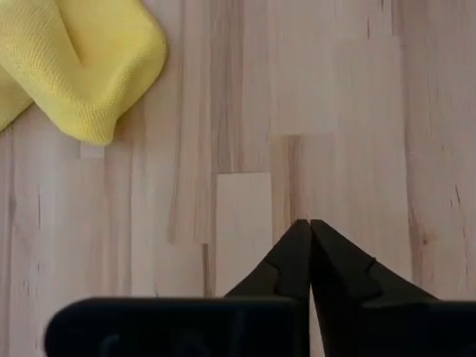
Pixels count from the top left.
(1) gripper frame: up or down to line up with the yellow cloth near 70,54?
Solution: Up
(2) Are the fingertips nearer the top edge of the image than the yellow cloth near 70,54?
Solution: No
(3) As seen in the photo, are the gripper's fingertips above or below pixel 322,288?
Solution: Above
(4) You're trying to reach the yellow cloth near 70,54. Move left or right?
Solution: Left
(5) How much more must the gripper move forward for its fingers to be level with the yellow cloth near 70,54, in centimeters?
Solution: 15.5 cm
